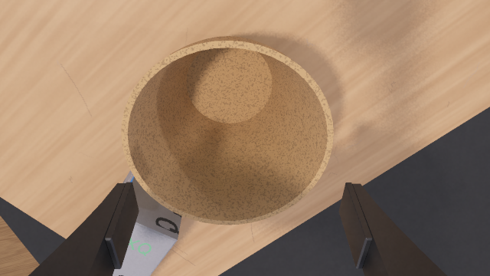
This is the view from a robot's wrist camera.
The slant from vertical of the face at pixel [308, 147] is 11 deg.
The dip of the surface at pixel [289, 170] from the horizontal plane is 79 deg.
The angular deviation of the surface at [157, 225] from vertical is 0 deg.
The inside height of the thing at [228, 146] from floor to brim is 72 mm.
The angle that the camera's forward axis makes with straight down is 30 deg.
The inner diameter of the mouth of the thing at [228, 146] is 84 mm.
